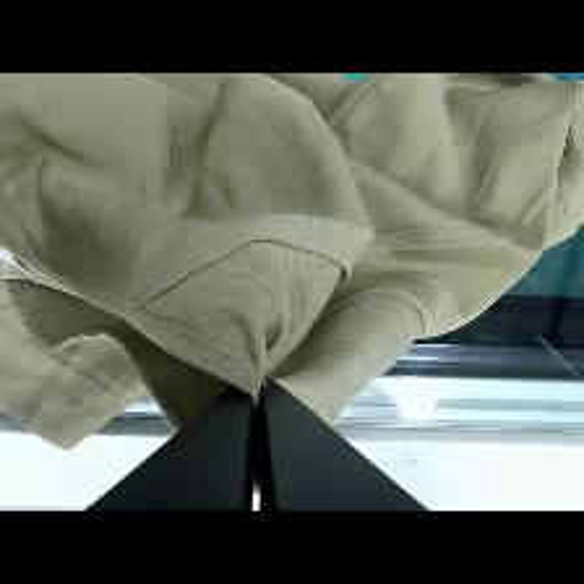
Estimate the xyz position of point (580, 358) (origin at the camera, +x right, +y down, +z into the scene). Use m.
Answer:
(0.212, 0.022, 0.389)

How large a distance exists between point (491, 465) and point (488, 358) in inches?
3.25

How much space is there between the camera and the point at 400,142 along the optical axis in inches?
11.75

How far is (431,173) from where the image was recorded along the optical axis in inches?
11.99

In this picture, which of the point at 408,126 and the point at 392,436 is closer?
the point at 408,126

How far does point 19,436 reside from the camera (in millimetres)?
407

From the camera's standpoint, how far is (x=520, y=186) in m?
0.307

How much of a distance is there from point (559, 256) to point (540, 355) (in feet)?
0.227

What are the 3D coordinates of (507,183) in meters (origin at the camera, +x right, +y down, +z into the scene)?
(0.130, -0.072, 0.306)

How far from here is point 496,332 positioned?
0.382 m

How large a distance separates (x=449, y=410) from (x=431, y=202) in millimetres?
158

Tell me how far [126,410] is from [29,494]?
9.9 centimetres

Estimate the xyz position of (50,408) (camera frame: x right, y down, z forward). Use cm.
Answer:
(-13.1, 5.4, 38.6)

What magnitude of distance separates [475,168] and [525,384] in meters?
0.164

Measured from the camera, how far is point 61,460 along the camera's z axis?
1.357ft

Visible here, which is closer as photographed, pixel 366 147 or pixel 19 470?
pixel 366 147

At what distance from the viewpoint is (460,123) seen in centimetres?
30.0

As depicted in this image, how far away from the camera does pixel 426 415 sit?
0.404 metres

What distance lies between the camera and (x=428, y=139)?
298 mm

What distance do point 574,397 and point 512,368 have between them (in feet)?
0.162
